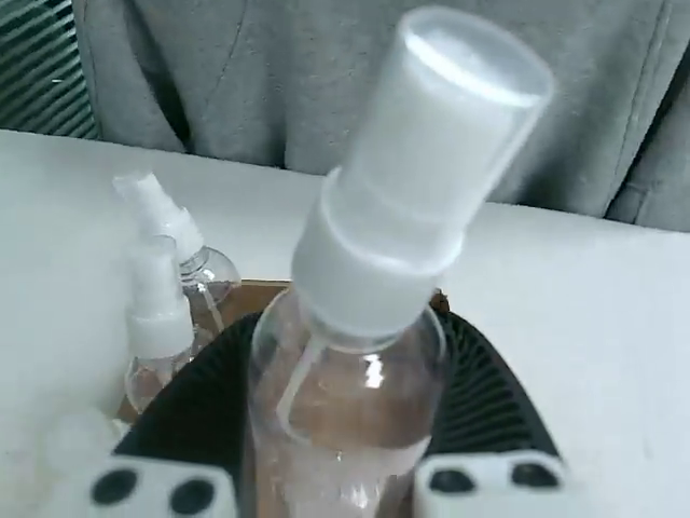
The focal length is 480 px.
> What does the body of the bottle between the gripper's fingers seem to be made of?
Clear plastic
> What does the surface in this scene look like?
A plain white tabletop
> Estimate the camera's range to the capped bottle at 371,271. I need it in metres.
0.078
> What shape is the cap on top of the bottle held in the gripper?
Roughly cylindrical
